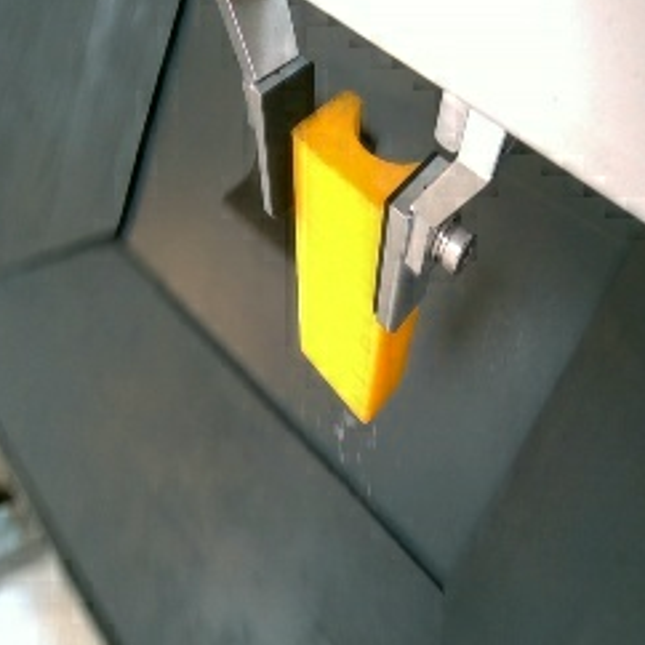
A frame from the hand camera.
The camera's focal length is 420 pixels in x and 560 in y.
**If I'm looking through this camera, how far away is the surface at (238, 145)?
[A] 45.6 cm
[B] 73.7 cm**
[A] 45.6 cm

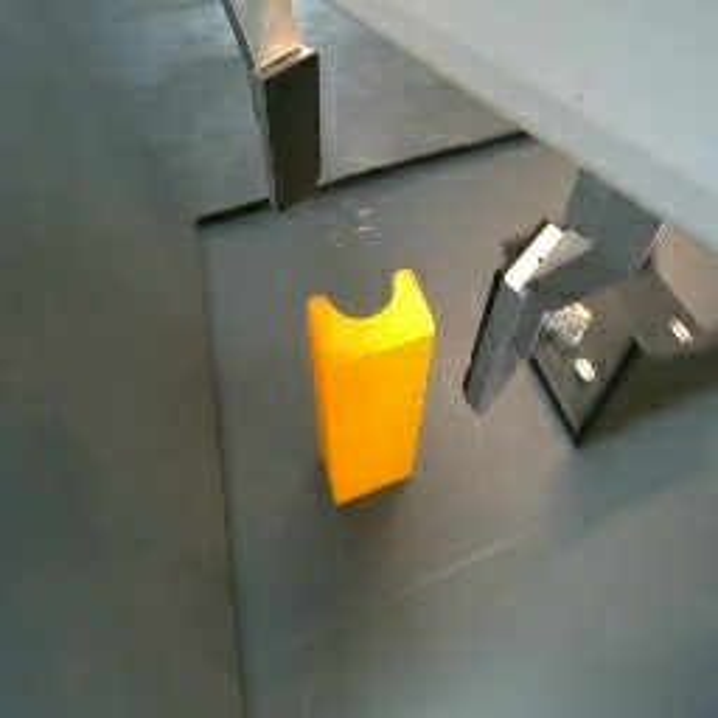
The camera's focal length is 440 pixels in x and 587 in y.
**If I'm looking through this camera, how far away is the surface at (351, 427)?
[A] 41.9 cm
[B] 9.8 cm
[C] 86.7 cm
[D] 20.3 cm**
[D] 20.3 cm

